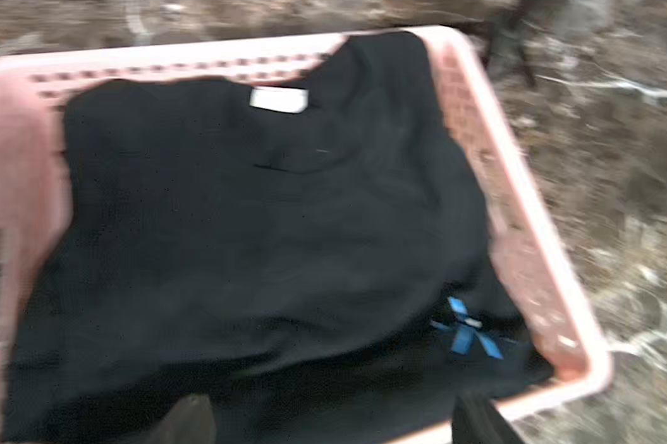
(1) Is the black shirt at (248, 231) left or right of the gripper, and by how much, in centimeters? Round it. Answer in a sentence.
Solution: The lateral move that lines the hand up with the black shirt at (248, 231) is 5 centimeters left.
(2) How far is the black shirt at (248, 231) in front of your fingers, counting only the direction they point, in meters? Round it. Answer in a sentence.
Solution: The fingertips would draw even with the black shirt at (248, 231) after a forward move of 0.17 meters.
